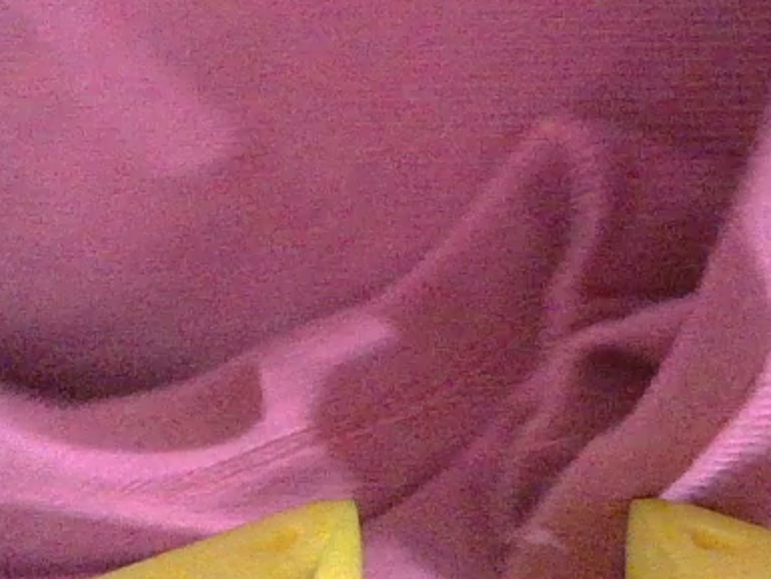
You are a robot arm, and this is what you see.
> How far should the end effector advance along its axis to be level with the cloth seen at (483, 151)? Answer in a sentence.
Looking down the gripper's axis, the fingertips are behind the cloth seen at (483, 151) by 0.03 metres.
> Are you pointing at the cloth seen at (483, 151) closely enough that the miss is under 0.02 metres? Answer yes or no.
no
